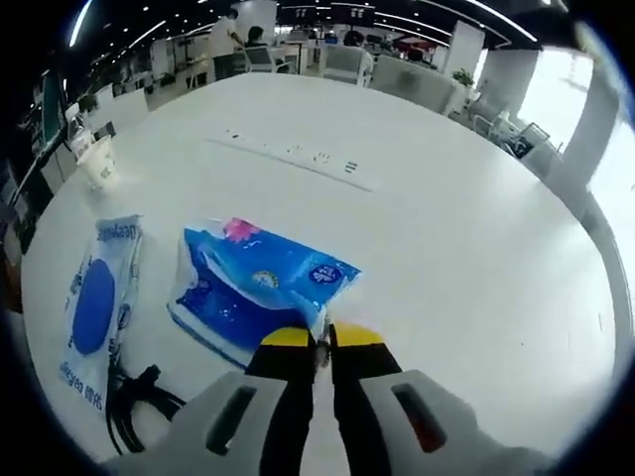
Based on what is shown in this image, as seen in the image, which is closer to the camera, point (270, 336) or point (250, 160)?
point (270, 336)

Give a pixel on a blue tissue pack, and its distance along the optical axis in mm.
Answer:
(257, 290), 108 mm

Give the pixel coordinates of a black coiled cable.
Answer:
[135,401]

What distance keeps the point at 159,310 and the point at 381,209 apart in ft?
0.81

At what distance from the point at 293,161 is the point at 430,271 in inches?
8.38

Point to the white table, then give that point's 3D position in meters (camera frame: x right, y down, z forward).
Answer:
(466, 238), at (0.179, 0.005, 0.215)

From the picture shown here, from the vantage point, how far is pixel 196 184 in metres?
0.23

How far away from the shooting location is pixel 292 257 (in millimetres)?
122

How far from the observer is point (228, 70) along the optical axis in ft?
7.45

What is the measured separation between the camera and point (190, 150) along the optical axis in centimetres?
27.5

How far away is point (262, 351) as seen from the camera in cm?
7.9

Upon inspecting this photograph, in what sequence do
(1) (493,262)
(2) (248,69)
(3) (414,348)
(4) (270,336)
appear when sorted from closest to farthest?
(4) (270,336) → (3) (414,348) → (1) (493,262) → (2) (248,69)

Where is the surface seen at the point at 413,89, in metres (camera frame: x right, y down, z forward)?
(0.480, -0.758, 0.830)

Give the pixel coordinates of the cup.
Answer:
(99, 162)

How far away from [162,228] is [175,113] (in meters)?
0.45

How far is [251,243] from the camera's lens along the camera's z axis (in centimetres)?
13.0

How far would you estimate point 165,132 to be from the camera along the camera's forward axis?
324 millimetres

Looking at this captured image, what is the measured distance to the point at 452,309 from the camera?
0.519 feet

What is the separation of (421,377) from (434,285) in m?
0.14

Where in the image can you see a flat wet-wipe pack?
(95,307)

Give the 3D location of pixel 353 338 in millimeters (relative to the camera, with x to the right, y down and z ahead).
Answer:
(15, 50, 90)

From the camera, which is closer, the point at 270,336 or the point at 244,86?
the point at 270,336
